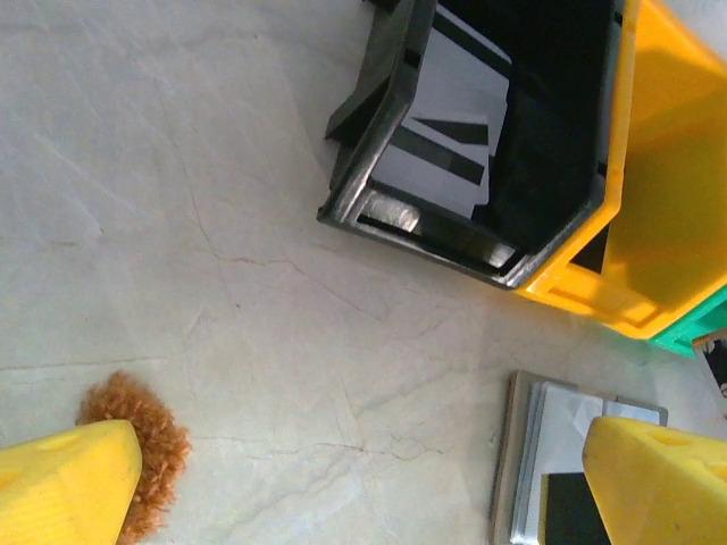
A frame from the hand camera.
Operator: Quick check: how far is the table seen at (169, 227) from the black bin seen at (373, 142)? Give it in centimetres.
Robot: 9.8 centimetres
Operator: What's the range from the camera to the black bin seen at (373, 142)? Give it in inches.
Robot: 7.0 inches
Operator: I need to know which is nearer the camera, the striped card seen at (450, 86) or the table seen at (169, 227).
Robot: the table
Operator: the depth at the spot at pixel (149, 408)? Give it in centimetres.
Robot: 17.3 centimetres
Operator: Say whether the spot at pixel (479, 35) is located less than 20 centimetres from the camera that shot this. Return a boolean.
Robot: false
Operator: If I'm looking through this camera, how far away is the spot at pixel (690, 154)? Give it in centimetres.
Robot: 29.1 centimetres
